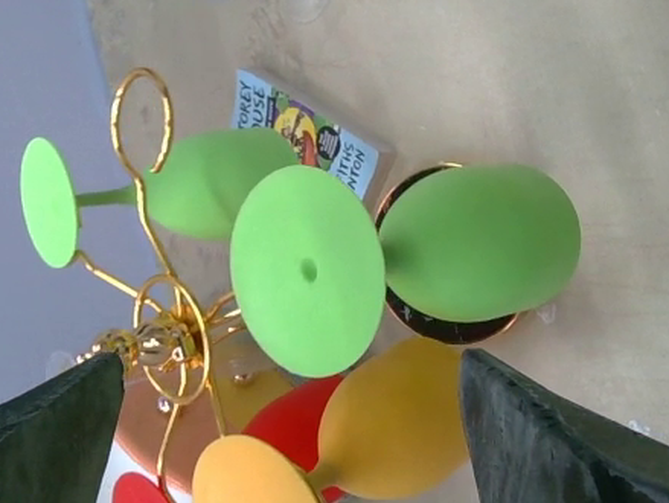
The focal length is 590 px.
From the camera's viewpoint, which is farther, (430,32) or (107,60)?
(107,60)

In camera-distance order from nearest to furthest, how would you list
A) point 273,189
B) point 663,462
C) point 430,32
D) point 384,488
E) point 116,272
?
point 663,462
point 273,189
point 384,488
point 430,32
point 116,272

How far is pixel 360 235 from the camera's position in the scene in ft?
0.66

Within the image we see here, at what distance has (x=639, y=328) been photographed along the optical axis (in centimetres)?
43.0

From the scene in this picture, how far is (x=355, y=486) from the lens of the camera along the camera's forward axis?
0.29 meters

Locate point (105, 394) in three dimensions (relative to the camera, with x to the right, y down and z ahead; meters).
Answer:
(-0.053, 0.033, 0.135)

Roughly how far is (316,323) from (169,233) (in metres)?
0.62

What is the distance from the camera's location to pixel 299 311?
219mm

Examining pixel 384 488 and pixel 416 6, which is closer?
pixel 384 488

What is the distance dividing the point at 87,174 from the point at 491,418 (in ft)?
2.64

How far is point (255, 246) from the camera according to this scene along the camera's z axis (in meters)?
0.23

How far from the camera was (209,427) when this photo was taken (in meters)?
0.46

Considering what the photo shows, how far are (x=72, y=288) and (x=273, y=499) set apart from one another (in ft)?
2.01

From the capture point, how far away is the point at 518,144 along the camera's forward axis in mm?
471

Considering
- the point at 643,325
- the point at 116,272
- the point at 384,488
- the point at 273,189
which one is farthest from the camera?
the point at 116,272

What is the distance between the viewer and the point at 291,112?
0.59 meters

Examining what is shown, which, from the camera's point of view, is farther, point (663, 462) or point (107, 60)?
point (107, 60)

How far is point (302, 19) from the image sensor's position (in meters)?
0.59

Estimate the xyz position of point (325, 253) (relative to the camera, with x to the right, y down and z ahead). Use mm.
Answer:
(-3, 1, 209)

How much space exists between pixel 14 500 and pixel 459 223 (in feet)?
0.67

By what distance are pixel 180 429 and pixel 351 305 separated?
296 mm

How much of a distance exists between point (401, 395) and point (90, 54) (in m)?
0.77

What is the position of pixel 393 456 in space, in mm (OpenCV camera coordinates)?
(30, 104, 300)
